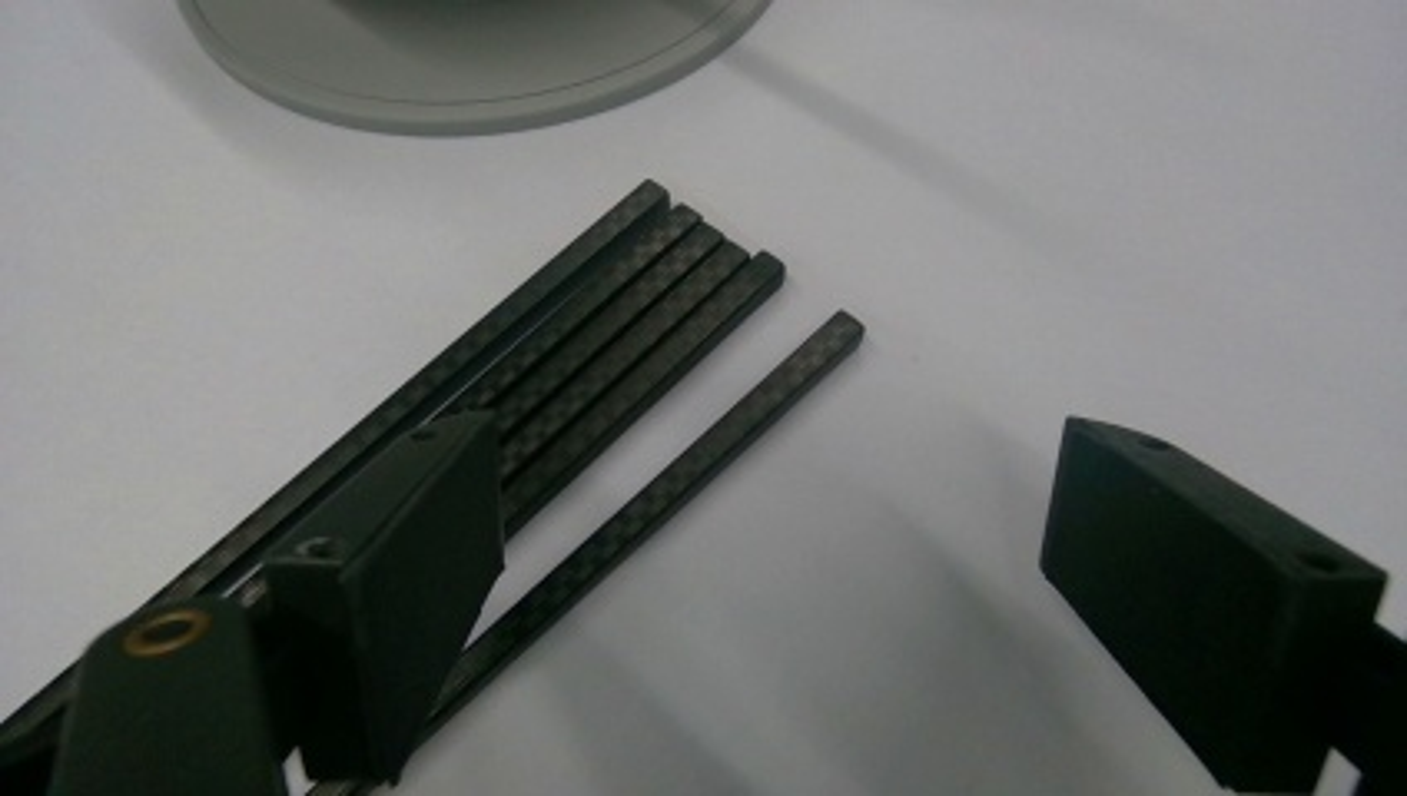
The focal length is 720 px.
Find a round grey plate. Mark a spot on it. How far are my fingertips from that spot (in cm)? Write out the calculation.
Where the fingertips would meet: at (758, 453), depth ≈ 11.2 cm
Round grey plate: at (466, 74), depth ≈ 16.1 cm
Ahead = object depth - fingertip depth = 16.1 - 11.2 = 4.9 cm
Right of the fingertips ≈ -6.2 cm
Down from the fingertips ≈ -8.1 cm
Straight-line distance = √(ahead² + right² + down²) = √(4.9² + (-6.2)² + (-8.1)²) = 11.3 cm
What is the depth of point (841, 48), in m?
0.17
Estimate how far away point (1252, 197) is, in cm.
15.1
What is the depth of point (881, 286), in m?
0.14
